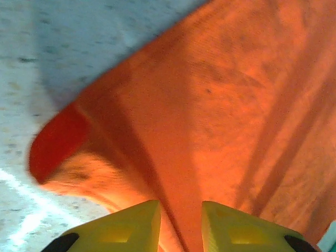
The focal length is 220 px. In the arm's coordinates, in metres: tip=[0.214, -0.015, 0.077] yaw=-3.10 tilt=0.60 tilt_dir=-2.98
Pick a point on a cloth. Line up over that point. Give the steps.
Cloth: at (233, 100)
Going straight down, the gripper lands at: (124, 151)
Error right in the picture ≈ 0.099 m
Error up in the picture ≈ 0.020 m
Picture right, in the arm's axes = (cos(yaw), sin(yaw)) = (cos(-3.10), sin(-3.10)) = (-0.999, -0.042)
Picture up, in the arm's axes = (-sin(yaw), cos(yaw)) = (0.042, -0.999)
Move = error right × picture right + error up × picture up = 0.099 × (-0.999, -0.042) + 0.020 × (0.042, -0.999) = (-0.098, -0.024) m
Target = tip + move = (0.214, -0.015) + (-0.098, -0.024) = (0.116, -0.039) m
Distance to move = √((-0.098)² + (-0.024)²) = 0.101 m
Lined up before the move (within 0.02 m)? 0.101 ≥ 0.02, so no
